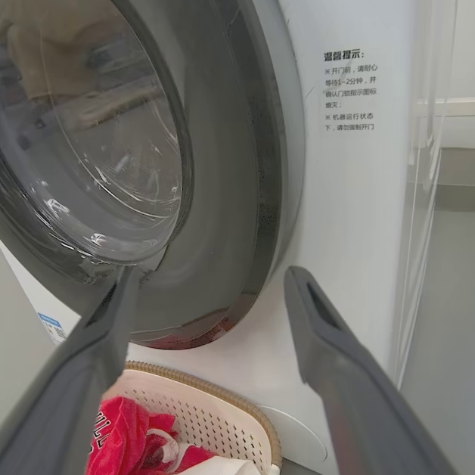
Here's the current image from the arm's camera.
The span of the printed notice seen at (352,94) from edge to edge is 3 cm.
The basket lies at roughly 49 cm from the camera.
distance from the printed notice seen at (352,94) to the washing machine seen at (180,91) is roughly 11 cm
Relative to the camera, the printed notice seen at (352,94) sits at a depth of 23 cm.
The Euclidean distance from the warning sticker seen at (52,325) to the basket seen at (224,426) measures 38 cm.
